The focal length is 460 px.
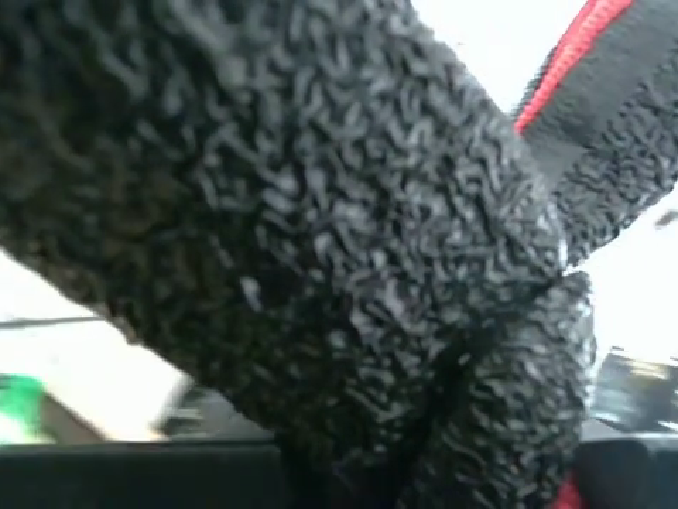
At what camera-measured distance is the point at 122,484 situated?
0.118ft

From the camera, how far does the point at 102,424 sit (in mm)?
721

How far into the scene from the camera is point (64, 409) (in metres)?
0.690

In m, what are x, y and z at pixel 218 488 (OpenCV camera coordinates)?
(-0.010, 0.019, 0.036)

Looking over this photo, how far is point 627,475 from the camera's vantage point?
3.6 centimetres

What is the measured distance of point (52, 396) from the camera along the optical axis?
2.307 ft

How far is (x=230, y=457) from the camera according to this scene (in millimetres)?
35

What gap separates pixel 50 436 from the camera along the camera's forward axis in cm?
64.0

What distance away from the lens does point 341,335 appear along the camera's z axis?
2.39 inches

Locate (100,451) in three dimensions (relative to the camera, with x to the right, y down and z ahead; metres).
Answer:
(-0.019, 0.015, 0.035)

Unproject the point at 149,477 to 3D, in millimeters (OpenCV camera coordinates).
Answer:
(-15, 18, 36)

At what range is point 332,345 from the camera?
0.061m
